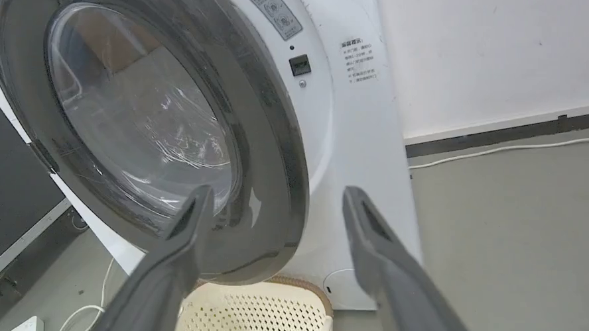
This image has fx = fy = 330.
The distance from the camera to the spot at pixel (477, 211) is 77 centimetres.
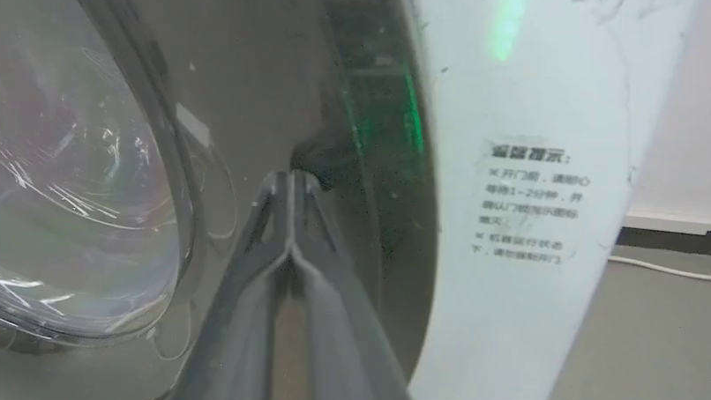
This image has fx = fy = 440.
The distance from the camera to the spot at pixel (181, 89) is 12 centimetres.
